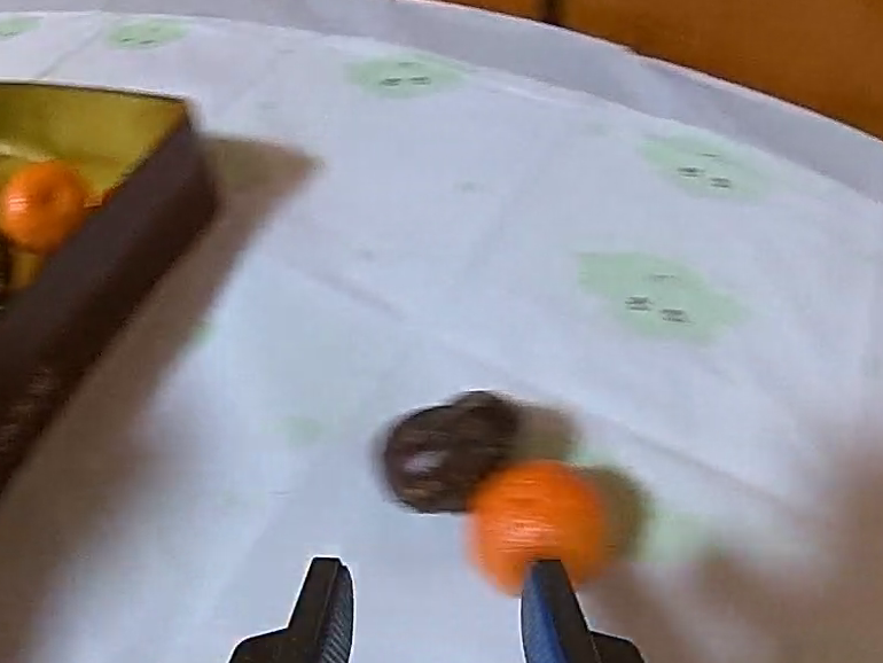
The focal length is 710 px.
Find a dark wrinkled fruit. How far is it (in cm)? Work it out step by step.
Pixel: (440, 451)
Edge pixels: (401, 500), (494, 393)
Span in the image = √((494 − 401)² + (500 − 393)²) = 142 px
True span ≈ 4.1 cm
Distance = focal length × true span ÷ span in the image = 710 × 4.1 ÷ 142 = 20.5 cm
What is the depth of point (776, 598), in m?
0.201
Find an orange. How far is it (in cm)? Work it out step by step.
Pixel: (537, 508)
Edge pixels: (469, 533), (606, 516)
Span in the image = √((606 − 469)² + (533 − 516)²) = 138 px
True span ≈ 3.8 cm
Distance = focal length × true span ÷ span in the image = 710 × 3.8 ÷ 138 = 19.6 cm
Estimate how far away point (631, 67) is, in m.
0.369
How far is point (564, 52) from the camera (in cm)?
37.9
